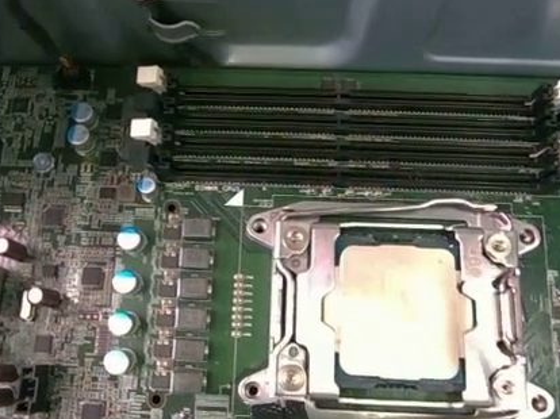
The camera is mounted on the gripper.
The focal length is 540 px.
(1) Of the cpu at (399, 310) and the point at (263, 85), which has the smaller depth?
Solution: The cpu at (399, 310).
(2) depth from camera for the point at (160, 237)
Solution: Around 0.189 metres.
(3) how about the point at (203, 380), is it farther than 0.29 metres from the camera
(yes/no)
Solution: No.
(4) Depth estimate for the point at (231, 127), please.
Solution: Around 0.197 metres.
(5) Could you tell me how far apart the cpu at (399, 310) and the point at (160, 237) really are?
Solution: Around 0.086 metres.
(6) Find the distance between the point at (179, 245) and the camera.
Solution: Around 0.188 metres.
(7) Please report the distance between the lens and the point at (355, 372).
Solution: Around 0.172 metres.
